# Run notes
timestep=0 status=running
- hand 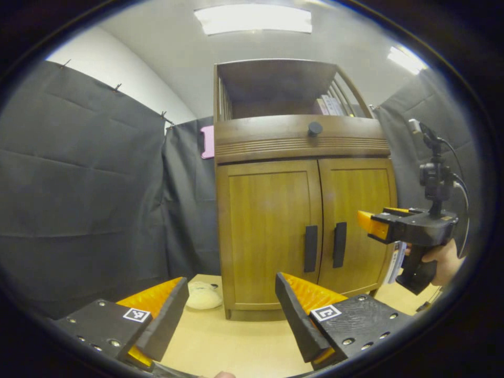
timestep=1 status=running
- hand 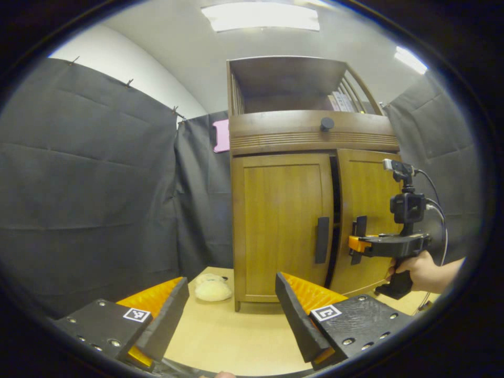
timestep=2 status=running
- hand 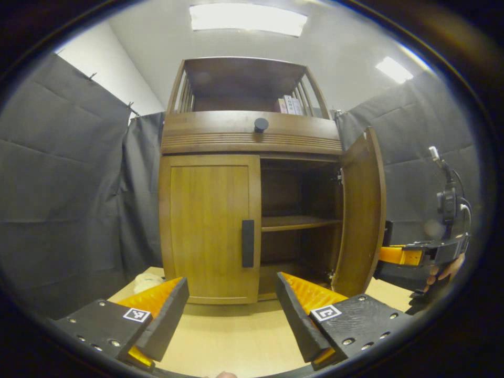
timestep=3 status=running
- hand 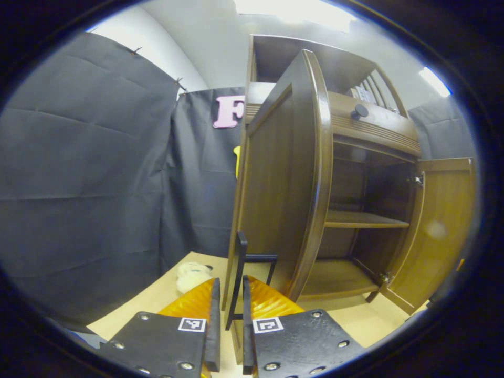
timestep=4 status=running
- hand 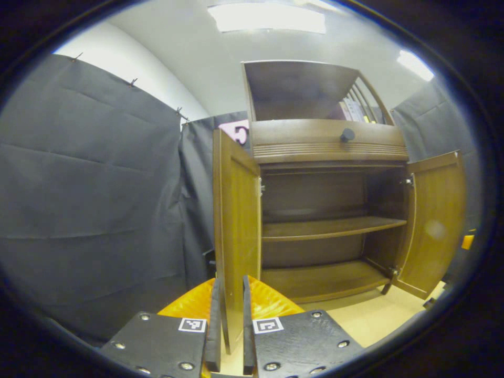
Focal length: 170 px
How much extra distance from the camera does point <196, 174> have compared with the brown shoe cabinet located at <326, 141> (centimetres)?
84.4 cm.

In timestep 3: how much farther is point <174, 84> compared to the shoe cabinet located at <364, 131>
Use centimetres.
78.0 cm.

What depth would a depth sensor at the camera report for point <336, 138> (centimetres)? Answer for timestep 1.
10.7 cm.

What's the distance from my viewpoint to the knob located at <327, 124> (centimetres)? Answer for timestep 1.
9.9 cm.

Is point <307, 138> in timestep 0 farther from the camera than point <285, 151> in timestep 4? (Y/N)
N.

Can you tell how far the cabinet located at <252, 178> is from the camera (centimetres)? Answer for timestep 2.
10.9 cm.

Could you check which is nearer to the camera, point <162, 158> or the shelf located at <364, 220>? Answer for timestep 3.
The shelf located at <364, 220>.

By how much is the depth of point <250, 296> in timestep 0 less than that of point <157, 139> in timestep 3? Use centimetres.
94.2 cm.

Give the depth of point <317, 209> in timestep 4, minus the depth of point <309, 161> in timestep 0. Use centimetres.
69.8 cm.

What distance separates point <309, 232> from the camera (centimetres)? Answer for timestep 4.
53.5 cm.

